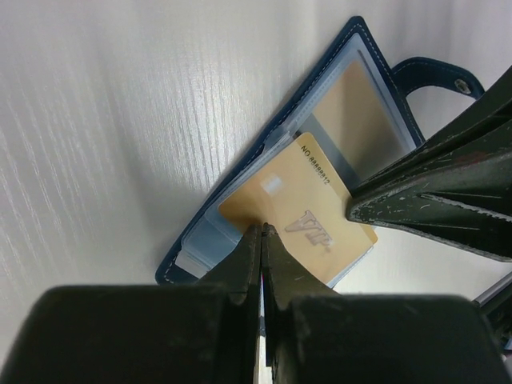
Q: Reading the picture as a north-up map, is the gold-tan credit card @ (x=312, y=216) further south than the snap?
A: Yes
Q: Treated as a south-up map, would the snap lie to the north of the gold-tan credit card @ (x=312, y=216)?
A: No
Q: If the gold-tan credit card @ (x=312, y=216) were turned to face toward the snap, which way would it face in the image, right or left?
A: Right
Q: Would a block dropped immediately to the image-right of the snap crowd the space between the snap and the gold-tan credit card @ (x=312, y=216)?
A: No
